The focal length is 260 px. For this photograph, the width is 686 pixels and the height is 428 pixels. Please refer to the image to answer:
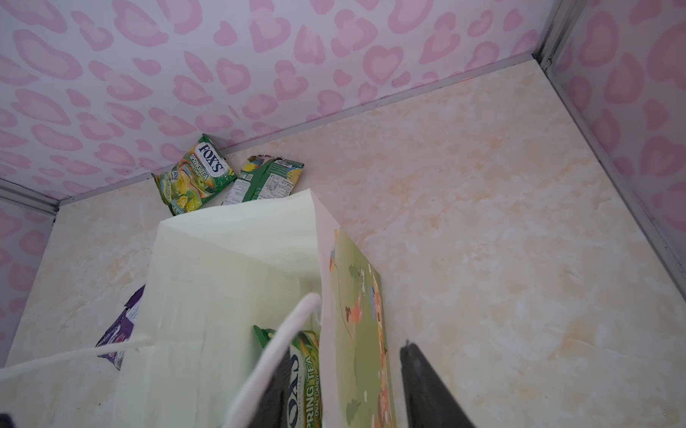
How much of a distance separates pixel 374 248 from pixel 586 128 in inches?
16.18

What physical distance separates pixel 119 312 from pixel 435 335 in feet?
1.857

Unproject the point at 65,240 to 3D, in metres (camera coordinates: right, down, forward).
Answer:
(-0.648, 0.058, 0.592)

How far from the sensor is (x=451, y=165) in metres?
0.419

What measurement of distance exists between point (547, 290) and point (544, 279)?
0.55 inches

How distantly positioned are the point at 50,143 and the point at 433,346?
80.2 cm

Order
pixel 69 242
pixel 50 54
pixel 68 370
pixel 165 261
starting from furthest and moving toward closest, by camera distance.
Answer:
pixel 69 242, pixel 68 370, pixel 50 54, pixel 165 261

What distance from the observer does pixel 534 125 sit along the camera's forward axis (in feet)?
1.336

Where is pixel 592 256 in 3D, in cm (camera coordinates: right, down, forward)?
(32.2, 5.1, 32.5)

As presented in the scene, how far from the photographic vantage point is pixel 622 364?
283mm

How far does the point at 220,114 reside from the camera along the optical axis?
51.7 centimetres

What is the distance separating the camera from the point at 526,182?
1.242 feet

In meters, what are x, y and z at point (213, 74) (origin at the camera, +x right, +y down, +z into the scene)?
(-0.227, -0.229, 0.444)

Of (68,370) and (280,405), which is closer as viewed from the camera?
(280,405)

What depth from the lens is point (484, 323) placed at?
0.329 meters

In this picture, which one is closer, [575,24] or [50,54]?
[50,54]

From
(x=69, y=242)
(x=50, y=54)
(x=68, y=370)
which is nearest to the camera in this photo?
(x=50, y=54)

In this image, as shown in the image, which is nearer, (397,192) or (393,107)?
(397,192)

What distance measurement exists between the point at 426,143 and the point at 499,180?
128 millimetres

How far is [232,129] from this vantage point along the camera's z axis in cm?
55.3

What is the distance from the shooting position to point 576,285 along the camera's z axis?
0.319 meters

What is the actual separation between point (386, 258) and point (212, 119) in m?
0.438

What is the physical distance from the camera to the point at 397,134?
467 mm
